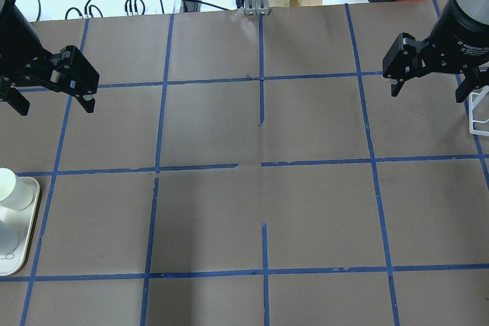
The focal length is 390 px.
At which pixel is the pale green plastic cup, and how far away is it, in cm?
(0, 186), 84.8 cm
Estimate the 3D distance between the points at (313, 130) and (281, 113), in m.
0.088
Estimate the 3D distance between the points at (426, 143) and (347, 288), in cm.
37.5
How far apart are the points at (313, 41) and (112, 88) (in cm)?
53.4
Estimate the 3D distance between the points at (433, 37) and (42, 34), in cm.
104.7
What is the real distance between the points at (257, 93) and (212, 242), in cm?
38.5
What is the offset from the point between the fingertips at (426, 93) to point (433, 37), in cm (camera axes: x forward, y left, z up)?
-11.0, 3.9, 4.3
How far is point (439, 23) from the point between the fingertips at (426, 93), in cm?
14.2
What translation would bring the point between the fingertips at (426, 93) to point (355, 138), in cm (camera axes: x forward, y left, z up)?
33.4, 1.6, -3.8
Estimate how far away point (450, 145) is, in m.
0.876
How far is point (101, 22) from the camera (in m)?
1.092
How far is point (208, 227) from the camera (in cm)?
83.0
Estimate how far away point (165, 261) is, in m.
0.805
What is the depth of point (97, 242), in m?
0.829
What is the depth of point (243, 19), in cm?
106.4
